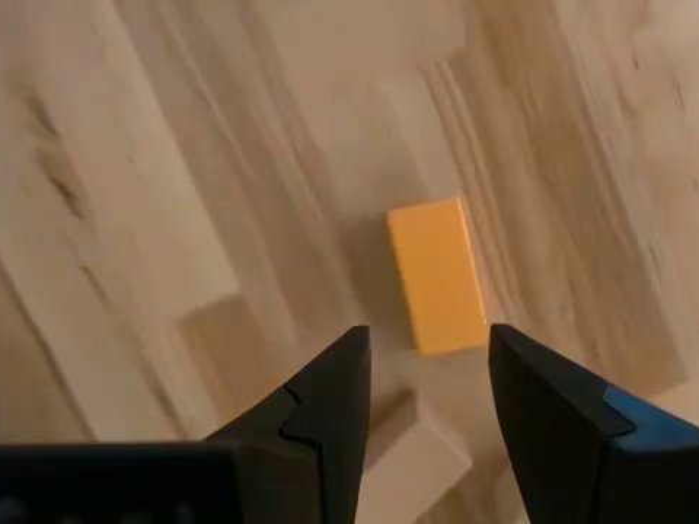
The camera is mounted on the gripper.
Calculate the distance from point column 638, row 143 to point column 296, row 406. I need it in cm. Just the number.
19.2
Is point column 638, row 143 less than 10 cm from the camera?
no
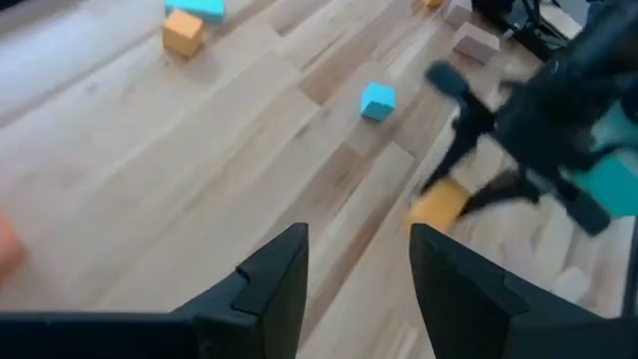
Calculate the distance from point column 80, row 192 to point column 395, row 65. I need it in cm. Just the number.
38.7
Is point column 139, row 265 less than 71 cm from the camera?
yes
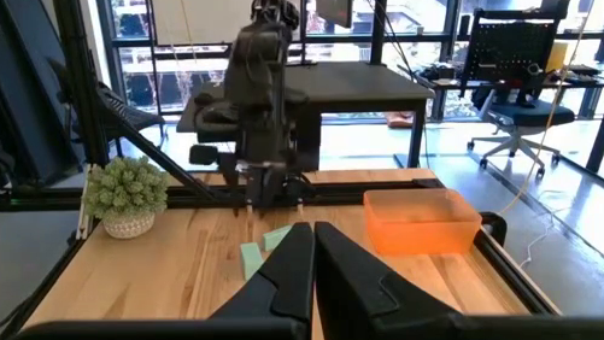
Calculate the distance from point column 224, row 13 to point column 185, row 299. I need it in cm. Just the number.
259.4
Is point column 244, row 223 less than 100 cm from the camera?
yes
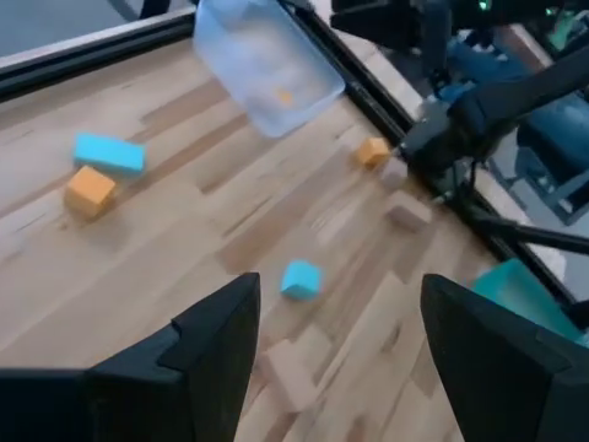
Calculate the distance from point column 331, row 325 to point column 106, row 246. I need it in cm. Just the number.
25.0
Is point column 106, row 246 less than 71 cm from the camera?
yes
